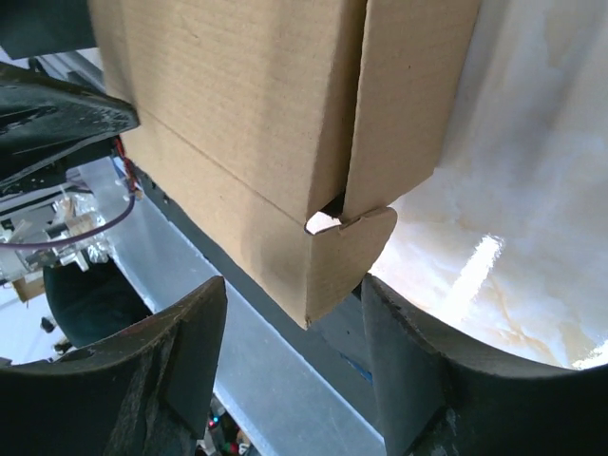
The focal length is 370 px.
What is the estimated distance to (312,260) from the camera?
117 mm

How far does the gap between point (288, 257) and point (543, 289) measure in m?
0.097

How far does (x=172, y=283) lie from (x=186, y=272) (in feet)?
0.359

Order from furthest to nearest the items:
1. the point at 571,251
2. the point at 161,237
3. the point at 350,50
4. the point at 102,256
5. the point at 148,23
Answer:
the point at 102,256
the point at 161,237
the point at 148,23
the point at 571,251
the point at 350,50

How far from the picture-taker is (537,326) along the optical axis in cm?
14.7

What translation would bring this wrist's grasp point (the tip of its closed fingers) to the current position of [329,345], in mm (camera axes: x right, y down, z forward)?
(22, 65, 127)

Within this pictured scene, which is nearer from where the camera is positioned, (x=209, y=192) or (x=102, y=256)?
(x=209, y=192)

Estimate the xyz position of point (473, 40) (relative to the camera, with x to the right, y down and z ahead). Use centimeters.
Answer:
(5.4, -6.1, 11.7)

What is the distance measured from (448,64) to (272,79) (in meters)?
0.057

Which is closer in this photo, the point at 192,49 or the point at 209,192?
the point at 192,49

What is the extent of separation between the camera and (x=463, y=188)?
0.144 m

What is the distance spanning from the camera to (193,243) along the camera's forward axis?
403 millimetres

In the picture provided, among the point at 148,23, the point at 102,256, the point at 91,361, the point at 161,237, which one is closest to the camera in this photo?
the point at 91,361

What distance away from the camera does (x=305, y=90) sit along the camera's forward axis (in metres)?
0.095

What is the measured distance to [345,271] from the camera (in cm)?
13.4

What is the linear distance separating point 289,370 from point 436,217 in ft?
0.842

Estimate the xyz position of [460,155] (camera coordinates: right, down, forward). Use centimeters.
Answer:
(5.8, -2.8, 13.8)

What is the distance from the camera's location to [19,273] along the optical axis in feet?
2.367

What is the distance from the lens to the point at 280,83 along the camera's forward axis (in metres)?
0.101

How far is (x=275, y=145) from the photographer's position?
0.366ft

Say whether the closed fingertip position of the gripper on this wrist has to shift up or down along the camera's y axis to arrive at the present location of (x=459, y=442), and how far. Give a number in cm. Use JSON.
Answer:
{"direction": "down", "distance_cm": 1.7}

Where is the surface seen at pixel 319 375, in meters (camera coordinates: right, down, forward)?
(0.013, 0.122, 0.315)

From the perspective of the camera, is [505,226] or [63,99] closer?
[505,226]

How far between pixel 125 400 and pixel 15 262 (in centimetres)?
84.5

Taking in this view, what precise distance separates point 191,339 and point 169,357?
0.054 ft

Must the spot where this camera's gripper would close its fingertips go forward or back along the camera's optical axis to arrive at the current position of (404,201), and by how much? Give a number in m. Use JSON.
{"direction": "forward", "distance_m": 0.020}

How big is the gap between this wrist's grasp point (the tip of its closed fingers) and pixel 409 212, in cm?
6.3
